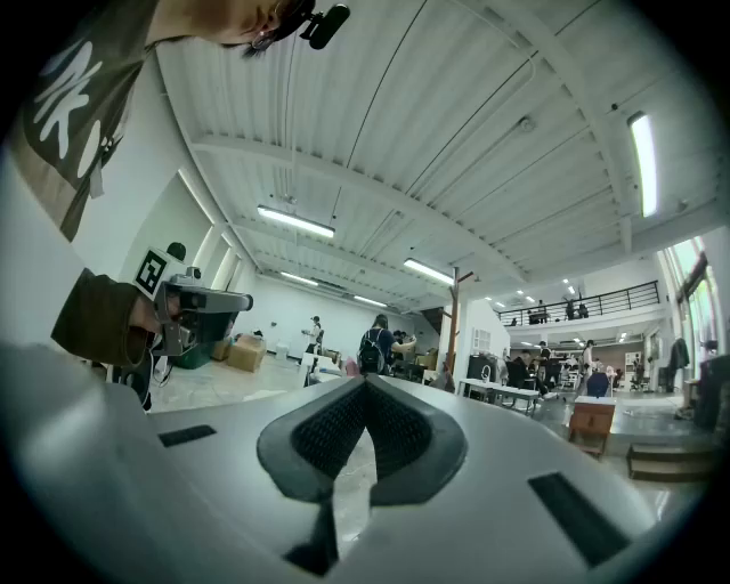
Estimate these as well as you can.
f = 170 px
Input: From where this photo was taken, how far away is point (364, 265), in centimetres? Just the number.
Output: 371
Input: nearer the camera? point (446, 192) or point (431, 234)
Output: point (446, 192)
Input: How far away from the viewer does point (413, 209) sit, in centimetres? Just the number.
Output: 189
Input: Which one is closer up, point (497, 184) or point (378, 297)?
Output: point (497, 184)
